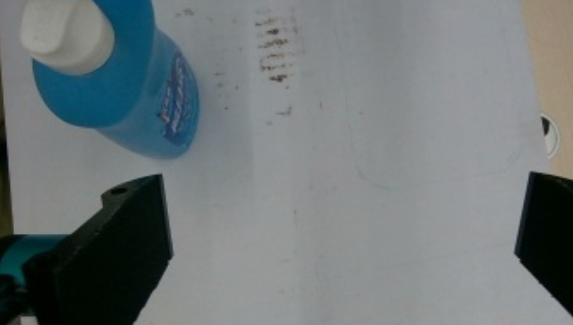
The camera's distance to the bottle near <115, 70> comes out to 17.2cm.
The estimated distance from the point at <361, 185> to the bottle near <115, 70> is 23.8cm.
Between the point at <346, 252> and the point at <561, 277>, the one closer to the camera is the point at <561, 277>.
